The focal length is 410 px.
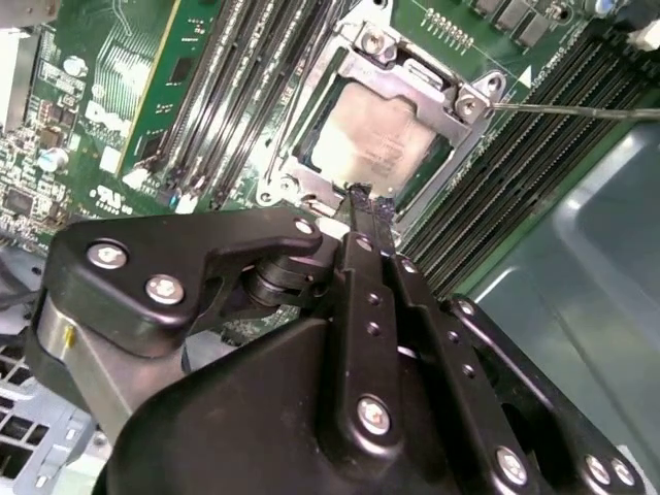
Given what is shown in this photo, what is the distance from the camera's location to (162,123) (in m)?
0.161

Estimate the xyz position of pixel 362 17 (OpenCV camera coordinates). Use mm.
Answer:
(13, -85, 152)

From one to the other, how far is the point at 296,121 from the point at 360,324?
0.375 ft

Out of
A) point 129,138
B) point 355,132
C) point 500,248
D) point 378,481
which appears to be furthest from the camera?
point 500,248

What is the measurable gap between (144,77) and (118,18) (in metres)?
0.022

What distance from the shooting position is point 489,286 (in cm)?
21.0

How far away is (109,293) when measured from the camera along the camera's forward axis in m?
0.065

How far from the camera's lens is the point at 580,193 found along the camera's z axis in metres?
0.186

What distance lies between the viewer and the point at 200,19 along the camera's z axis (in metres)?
0.140

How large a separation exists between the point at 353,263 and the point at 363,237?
0.022 metres

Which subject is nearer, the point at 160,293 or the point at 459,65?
the point at 160,293

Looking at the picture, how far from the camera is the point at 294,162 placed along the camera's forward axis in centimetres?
17.8

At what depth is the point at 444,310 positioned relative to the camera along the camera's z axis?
0.119m

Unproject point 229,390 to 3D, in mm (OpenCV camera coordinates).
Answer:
(-15, 22, 63)

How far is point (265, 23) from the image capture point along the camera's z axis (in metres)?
0.153

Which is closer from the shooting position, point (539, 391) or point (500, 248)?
point (539, 391)

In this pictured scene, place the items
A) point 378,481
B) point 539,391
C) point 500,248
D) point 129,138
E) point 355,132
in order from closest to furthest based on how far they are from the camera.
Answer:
1. point 378,481
2. point 539,391
3. point 129,138
4. point 355,132
5. point 500,248

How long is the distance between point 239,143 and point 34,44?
0.086 meters

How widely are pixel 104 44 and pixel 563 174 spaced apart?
0.659 ft

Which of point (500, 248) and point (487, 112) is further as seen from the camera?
point (500, 248)

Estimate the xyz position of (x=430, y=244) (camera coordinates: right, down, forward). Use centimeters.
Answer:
(5.1, 0.0, 20.3)

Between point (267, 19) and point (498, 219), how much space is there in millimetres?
134

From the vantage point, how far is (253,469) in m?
0.054
